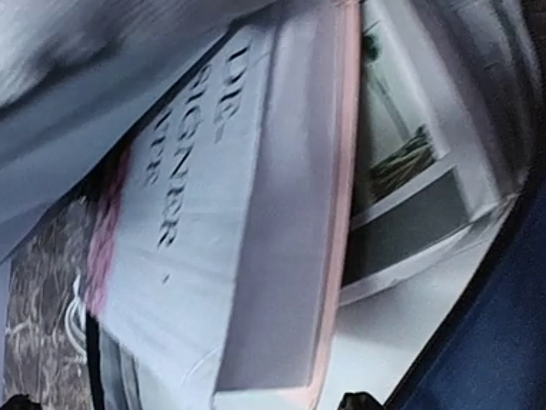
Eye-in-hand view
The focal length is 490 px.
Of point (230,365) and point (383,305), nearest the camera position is point (230,365).
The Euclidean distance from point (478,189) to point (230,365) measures 3.8 inches.
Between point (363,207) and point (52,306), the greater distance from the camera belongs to point (52,306).
